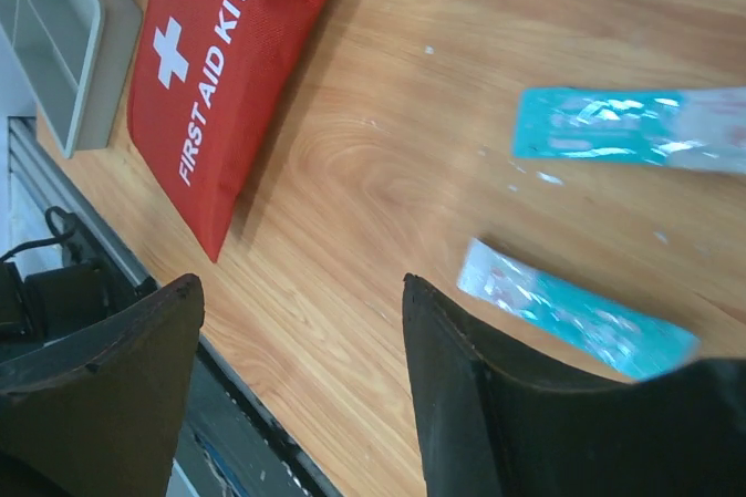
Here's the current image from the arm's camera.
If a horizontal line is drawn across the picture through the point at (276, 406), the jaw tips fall above it.
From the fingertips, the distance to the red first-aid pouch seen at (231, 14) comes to 13 cm.
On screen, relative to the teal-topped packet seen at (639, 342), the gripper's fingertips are higher.
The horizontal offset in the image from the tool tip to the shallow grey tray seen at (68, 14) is 21 cm to the left.
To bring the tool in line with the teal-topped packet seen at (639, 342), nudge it right.
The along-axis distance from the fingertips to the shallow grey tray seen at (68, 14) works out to 32 cm.
